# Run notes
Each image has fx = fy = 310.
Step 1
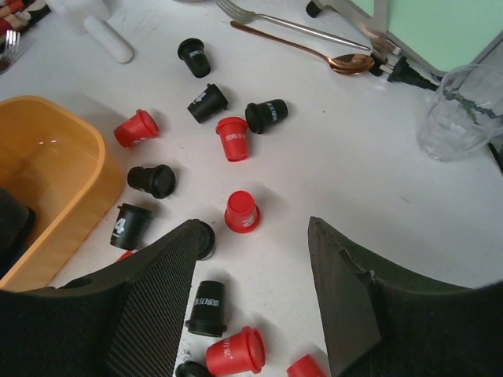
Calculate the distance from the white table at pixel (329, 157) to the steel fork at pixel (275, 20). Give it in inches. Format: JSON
{"result_in": 8.9}
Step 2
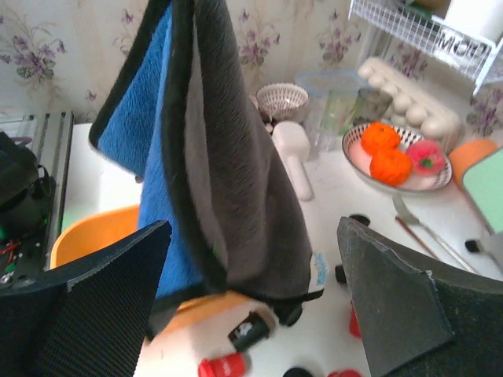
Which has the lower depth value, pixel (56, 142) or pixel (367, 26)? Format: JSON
{"result": "pixel (56, 142)"}
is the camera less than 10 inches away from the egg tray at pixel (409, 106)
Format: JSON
{"result": false}
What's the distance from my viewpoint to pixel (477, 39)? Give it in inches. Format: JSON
{"result_in": 14.9}
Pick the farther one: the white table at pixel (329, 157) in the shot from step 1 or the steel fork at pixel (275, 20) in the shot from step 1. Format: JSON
{"result": "steel fork"}
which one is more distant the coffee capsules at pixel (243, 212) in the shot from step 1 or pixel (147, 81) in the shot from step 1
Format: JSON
{"result": "pixel (147, 81) in the shot from step 1"}
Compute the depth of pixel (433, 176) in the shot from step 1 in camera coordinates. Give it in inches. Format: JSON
{"result_in": 12.8}
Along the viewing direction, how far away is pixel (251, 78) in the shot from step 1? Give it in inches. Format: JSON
{"result_in": 15.6}
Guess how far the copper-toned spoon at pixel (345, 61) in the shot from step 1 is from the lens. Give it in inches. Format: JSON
{"result_in": 15.1}
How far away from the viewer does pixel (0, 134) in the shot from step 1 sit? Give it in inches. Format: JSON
{"result_in": 13.2}
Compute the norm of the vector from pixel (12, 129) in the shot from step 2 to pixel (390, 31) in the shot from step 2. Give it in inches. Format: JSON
{"result_in": 28.4}
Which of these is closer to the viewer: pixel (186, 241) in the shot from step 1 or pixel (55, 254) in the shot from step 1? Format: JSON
{"result": "pixel (186, 241) in the shot from step 1"}
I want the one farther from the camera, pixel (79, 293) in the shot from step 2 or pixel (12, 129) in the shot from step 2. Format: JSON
{"result": "pixel (12, 129) in the shot from step 2"}
